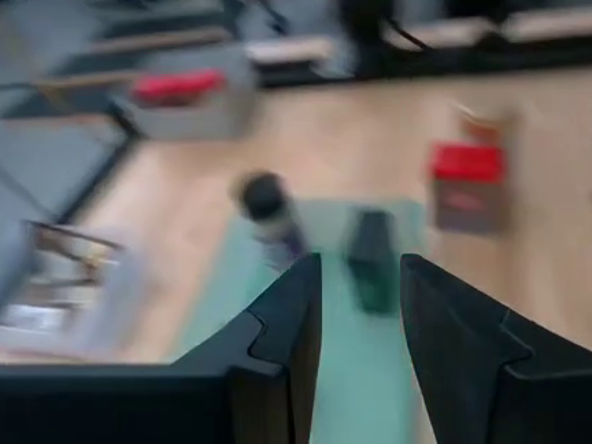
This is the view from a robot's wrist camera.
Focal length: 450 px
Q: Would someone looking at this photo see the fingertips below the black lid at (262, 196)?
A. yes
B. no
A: A
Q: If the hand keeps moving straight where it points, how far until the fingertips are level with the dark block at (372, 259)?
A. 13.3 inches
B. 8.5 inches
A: B
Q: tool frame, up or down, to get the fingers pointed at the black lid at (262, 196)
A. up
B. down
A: B
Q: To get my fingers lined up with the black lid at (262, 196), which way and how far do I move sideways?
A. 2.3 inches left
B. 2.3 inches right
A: A
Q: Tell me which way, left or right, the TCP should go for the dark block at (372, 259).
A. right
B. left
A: A
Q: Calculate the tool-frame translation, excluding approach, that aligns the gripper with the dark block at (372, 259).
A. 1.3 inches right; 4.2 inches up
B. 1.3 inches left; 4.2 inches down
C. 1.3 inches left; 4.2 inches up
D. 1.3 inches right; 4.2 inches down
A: D
